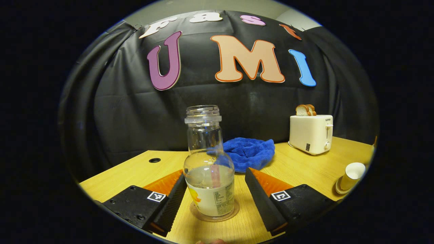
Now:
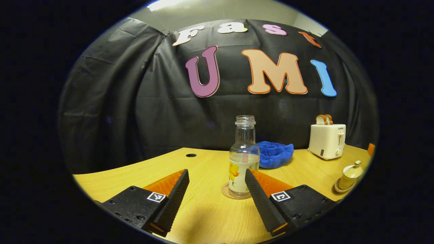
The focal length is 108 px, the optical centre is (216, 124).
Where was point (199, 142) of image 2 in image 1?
[165, 143]
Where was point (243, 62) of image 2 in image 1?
[211, 48]
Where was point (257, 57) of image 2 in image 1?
[228, 43]
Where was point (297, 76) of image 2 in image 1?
[273, 63]
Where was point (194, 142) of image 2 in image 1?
[159, 143]
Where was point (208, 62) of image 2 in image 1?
[170, 49]
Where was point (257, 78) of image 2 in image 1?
[227, 64]
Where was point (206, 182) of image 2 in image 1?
hidden
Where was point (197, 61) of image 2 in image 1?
[159, 50]
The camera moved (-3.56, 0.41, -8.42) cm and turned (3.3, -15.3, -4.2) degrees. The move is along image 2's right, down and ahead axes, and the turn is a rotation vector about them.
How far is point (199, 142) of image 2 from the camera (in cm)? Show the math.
Match in image 1: (165, 143)
Lens distortion: too large to triangulate
Estimated depth ≈ 61.3 cm
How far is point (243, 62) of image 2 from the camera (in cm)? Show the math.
Match in image 1: (211, 48)
Lens distortion: too large to triangulate
Estimated depth ≈ 49.3 cm
